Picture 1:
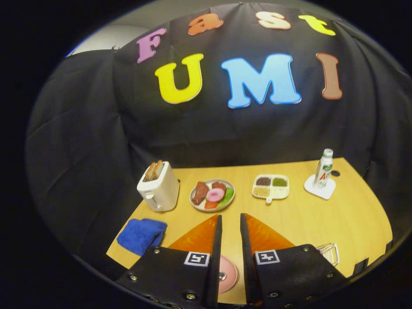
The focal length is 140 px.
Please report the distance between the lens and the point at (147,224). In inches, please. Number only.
16.7
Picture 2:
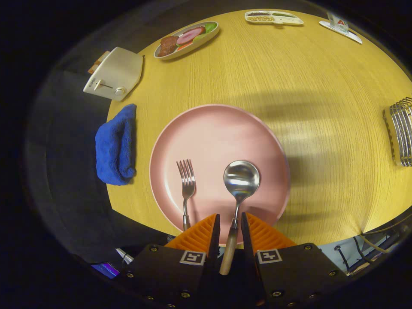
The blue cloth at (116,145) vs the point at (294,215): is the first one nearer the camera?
No
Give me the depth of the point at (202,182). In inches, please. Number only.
7.5
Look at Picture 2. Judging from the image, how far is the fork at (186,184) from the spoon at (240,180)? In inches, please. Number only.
3.1
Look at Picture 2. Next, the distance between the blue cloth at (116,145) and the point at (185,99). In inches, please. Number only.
6.8
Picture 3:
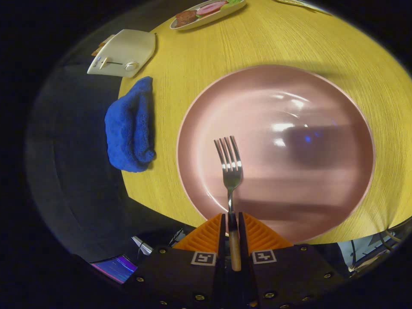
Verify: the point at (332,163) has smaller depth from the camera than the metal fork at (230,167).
Yes
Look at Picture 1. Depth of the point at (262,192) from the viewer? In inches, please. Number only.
20.7
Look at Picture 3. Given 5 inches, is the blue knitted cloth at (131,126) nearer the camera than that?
No
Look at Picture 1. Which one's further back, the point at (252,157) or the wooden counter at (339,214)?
point at (252,157)
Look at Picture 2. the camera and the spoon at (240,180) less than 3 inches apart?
No
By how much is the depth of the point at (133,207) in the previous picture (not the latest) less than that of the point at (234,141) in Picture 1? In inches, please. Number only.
17.3
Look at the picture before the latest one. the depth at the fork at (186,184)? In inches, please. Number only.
7.8
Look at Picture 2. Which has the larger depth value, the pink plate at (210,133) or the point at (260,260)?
pink plate at (210,133)
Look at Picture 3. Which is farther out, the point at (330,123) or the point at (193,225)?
point at (193,225)
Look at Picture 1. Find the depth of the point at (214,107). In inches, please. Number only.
26.3
